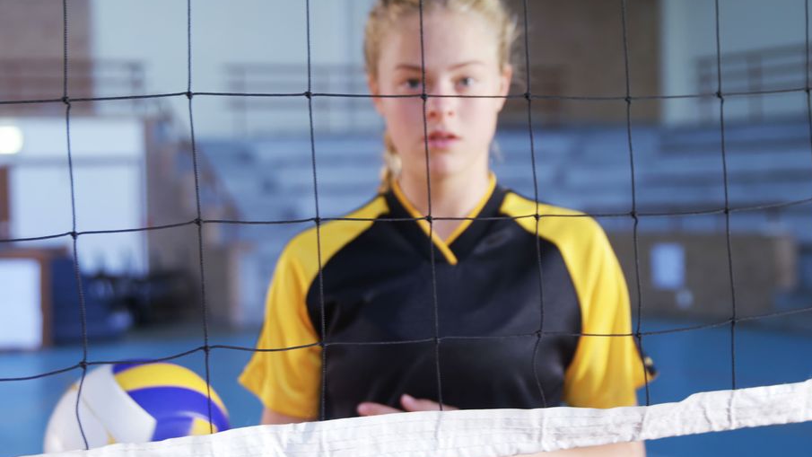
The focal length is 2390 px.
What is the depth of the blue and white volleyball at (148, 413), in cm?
243.2
